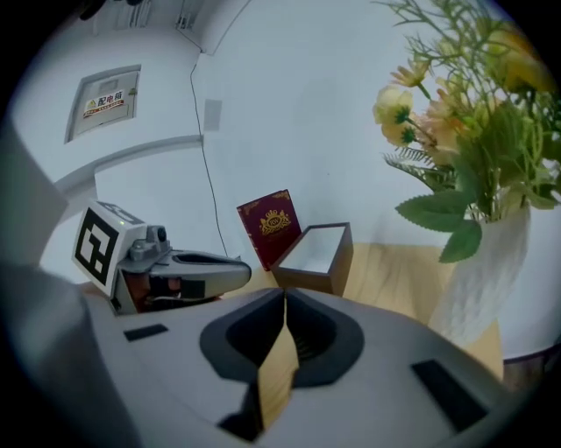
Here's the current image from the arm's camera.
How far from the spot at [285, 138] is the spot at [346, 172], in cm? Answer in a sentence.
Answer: A string stretched from the spot at [346, 172] to the spot at [285, 138] would measure 24.6 cm.
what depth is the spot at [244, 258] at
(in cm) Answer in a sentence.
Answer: The distance between the lens and the spot at [244, 258] is 86.6 cm.
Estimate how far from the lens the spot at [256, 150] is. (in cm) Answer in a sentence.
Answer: The depth of the spot at [256, 150] is 52.6 cm.
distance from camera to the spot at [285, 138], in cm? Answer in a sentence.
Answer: Judging by eye, the spot at [285, 138] is 41.7 cm from the camera.
